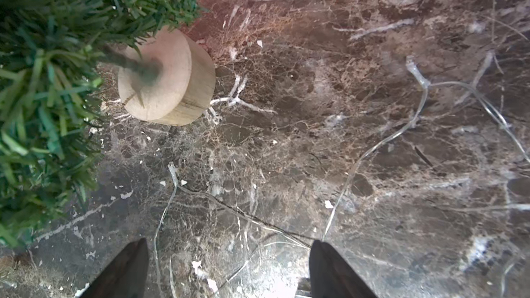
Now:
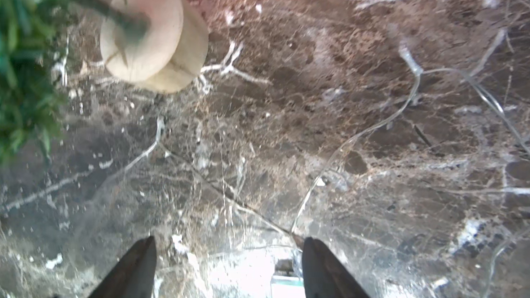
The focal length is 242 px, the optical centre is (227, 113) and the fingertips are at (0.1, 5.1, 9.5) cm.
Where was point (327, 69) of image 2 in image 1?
[327, 97]
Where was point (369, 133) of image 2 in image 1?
[372, 156]
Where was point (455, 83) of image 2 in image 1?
[450, 104]
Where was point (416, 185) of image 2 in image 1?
[421, 204]
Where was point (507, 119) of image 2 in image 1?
[511, 133]
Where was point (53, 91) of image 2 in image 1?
[87, 147]
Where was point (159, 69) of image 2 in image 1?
[172, 107]
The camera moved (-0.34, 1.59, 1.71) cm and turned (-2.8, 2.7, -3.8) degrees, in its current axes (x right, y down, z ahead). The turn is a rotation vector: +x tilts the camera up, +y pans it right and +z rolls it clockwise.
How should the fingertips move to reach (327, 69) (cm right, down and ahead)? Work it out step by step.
In image 1: (327, 97)
Lens distortion: small, but non-square pixels can throw off triangulation
Depth by eye ~ 20.4 cm
Right of the camera ~ 8.4 cm
Down from the camera ~ -3.5 cm
From the fingertips = (right, down, depth) - fingertips = (8.4, -3.5, 20.4) - (0.1, 5.1, 9.5) = (8.3, -8.6, 10.9) cm
Would the fingertips close on that exact spot? no
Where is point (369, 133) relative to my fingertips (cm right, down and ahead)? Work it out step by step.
In image 1: (372, 156)
Lens distortion: small, but non-square pixels can throw off triangulation
Depth by eye ~ 18.8 cm
Right of the camera = (x - centre x) * depth / focal length = (369 - 227) * 18.8 / 242 = 11.0 cm
Down from the camera = (y - centre y) * depth / focal length = (133 - 113) * 18.8 / 242 = 1.6 cm
From the fingertips = (right, down, depth) - fingertips = (11.0, 1.6, 18.8) - (0.1, 5.1, 9.5) = (10.9, -3.5, 9.3) cm
Would the fingertips close on that exact spot? no
